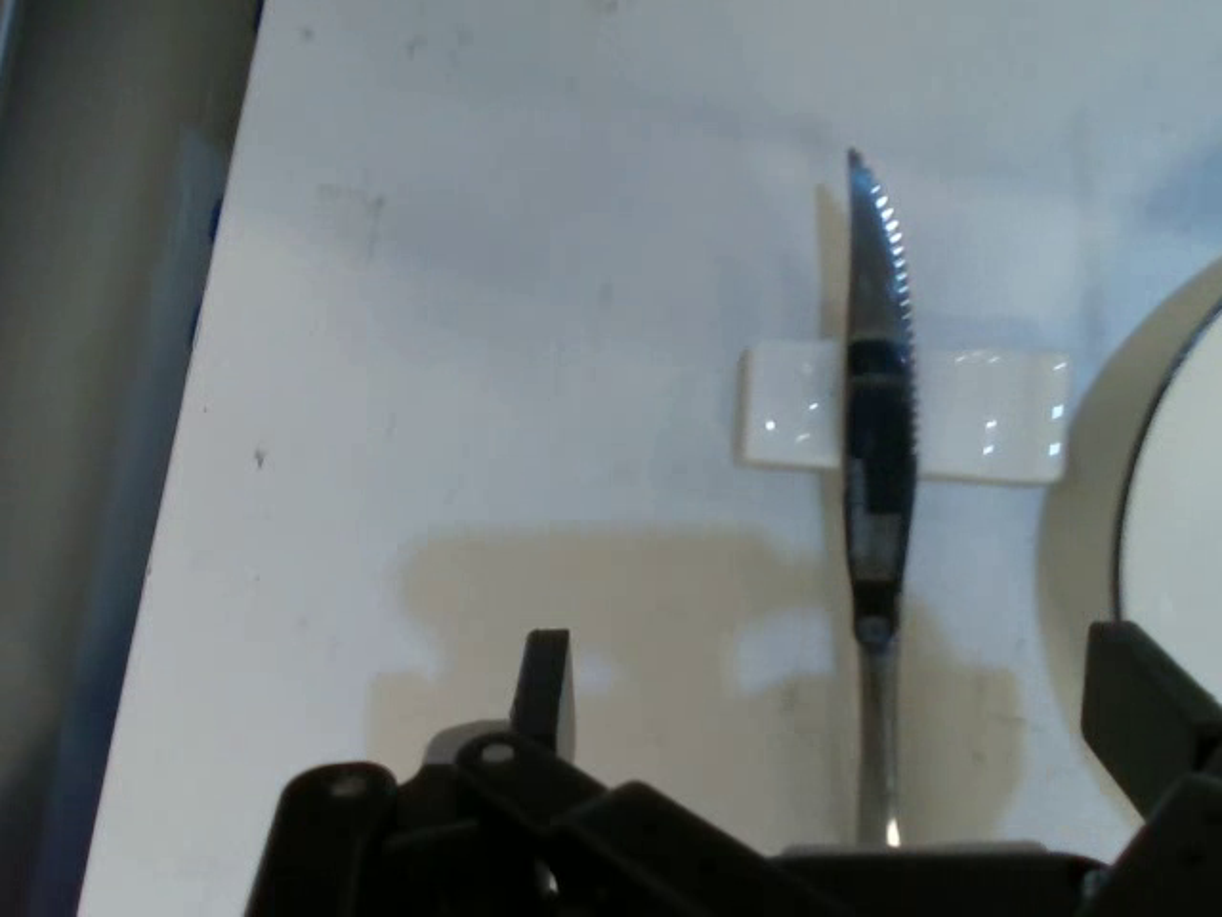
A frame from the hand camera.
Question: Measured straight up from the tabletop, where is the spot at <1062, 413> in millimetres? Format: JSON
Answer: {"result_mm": 15}

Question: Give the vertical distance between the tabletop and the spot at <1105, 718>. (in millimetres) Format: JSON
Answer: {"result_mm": 122}

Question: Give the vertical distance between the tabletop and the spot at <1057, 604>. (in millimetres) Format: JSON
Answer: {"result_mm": 0}

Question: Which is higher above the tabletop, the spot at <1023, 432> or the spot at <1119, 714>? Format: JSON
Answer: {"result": "spot at <1119, 714>"}

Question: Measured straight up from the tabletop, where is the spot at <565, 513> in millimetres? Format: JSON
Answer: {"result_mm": 0}

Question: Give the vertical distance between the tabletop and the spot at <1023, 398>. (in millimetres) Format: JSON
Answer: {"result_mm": 15}

